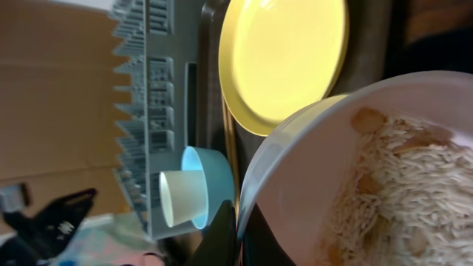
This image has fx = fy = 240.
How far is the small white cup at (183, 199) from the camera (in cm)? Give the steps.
True size ≈ 6.7 cm
Opposite edges: (181, 171), (186, 221)
Size in the image = √((186 - 181)² + (221 - 171)²) = 50 px
Distance from the camera = focal length · true size / size in the image = 240 · 6.7 / 50 = 32.2 cm
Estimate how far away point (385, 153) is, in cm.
12.9
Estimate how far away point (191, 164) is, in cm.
39.0
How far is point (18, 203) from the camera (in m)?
0.375
